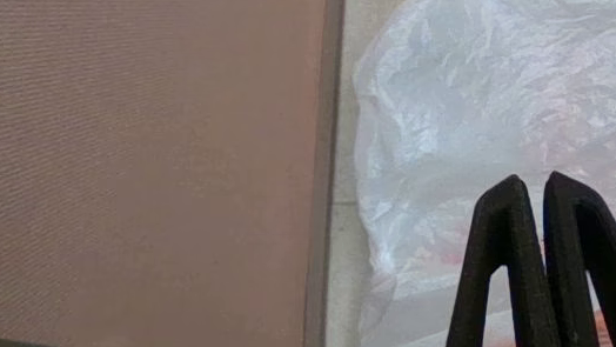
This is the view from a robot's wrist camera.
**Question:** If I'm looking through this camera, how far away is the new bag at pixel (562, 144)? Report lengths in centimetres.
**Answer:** That's 67.6 cm.

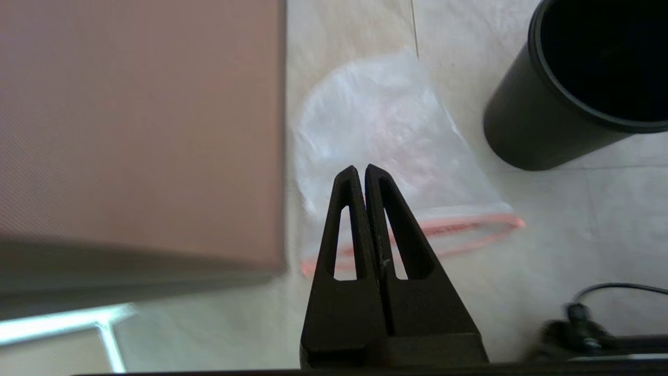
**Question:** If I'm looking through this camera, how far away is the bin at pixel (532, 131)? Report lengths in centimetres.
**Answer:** That's 53.7 cm.

